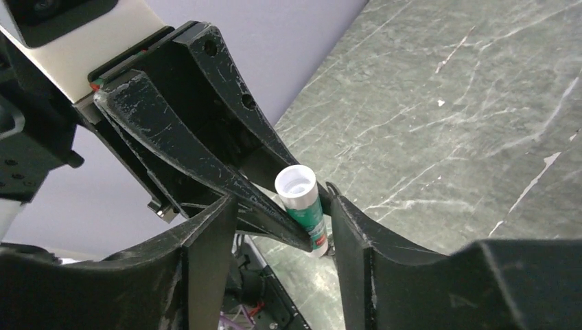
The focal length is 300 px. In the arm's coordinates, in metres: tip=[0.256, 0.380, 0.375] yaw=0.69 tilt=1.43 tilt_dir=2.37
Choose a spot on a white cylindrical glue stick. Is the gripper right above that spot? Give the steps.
White cylindrical glue stick: pixel (296, 182)
Where the gripper would land: (284, 201)
Error right in the image ≈ 0.007 m
Error up in the image ≈ 0.008 m
Image right, in the arm's axes = (cos(yaw), sin(yaw)) = (cos(0.69), sin(0.69)) = (0.771, 0.637)
Image up, in the arm's axes = (-sin(yaw), cos(yaw)) = (-0.637, 0.771)
Move = error right × image right + error up × image up = 0.007 × (0.771, 0.637) + 0.008 × (-0.637, 0.771) = (0.000, 0.011) m
Target = tip + move = (0.256, 0.380) + (0.000, 0.011) = (0.256, 0.391) m
Length of the move = √(0.000² + 0.011²) = 0.011 m
Lined up (within 0.02 m)? 0.011 < 0.02, so yes
